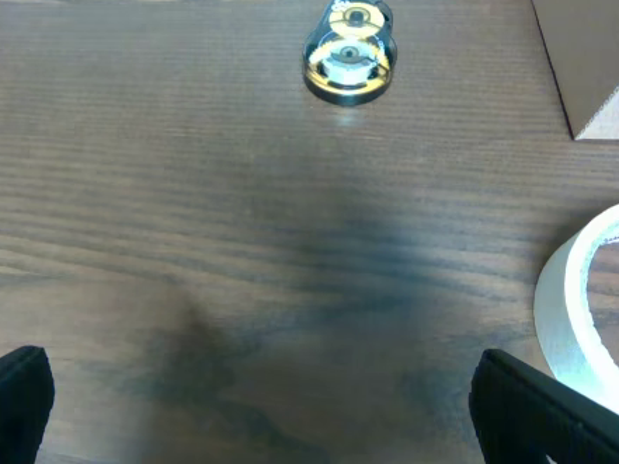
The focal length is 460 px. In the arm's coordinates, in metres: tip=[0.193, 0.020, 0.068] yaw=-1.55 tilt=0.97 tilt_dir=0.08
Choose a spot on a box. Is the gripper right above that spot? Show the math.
Box: pixel (616, 6)
Spot straight below the gripper: (274, 412)
Error right in the picture ≈ 0.136 m
Error up in the picture ≈ 0.136 m
Picture right, in the arm's axes = (cos(yaw), sin(yaw)) = (cos(-1.55), sin(-1.55)) = (0.021, -1.000)
Picture up, in the arm's axes = (-sin(yaw), cos(yaw)) = (1.000, 0.021)
Move = error right * picture right + error up * picture up = 0.136 * (0.021, -1.000) + 0.136 * (1.000, 0.021) = (0.139, -0.133) m
Target = tip + move = (0.193, 0.020) + (0.139, -0.133) = (0.332, -0.113) m
Distance to move = sqrt(0.139^2 + (-0.133)^2) = 0.192 m
Lined up (within 0.02 m)? 0.192 >= 0.02, so no
